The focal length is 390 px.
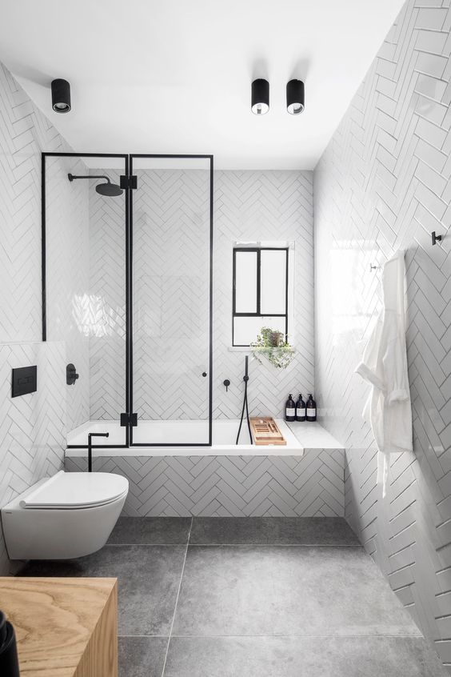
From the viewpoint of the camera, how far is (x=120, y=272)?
2.75 metres

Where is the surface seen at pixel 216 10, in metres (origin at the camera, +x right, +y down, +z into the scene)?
(-0.04, -1.52, 1.80)

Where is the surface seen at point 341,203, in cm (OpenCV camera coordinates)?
(81, -94, 271)

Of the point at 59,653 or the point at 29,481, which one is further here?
the point at 29,481

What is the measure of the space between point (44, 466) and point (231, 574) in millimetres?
1307

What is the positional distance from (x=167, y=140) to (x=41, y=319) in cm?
164

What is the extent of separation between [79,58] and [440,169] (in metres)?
1.94

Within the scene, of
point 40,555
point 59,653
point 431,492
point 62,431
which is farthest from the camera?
point 62,431

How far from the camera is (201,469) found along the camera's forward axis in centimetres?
269

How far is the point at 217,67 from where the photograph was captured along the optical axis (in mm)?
2172

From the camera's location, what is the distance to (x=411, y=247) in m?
1.72

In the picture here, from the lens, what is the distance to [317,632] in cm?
168

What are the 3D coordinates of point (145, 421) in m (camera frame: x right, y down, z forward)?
(-0.56, 0.59, 2.75)

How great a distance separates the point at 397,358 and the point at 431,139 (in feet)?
2.92

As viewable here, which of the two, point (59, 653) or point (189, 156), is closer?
point (59, 653)

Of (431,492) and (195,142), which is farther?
(195,142)

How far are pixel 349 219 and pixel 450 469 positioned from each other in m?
1.68

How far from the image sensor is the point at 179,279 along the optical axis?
109 inches

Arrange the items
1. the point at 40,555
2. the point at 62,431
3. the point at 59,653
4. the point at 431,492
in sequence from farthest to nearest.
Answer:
the point at 62,431
the point at 40,555
the point at 431,492
the point at 59,653

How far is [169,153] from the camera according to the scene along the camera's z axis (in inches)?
125

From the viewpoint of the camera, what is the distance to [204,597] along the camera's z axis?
1909 mm

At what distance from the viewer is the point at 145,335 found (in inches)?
108

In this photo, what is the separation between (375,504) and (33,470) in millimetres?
1982
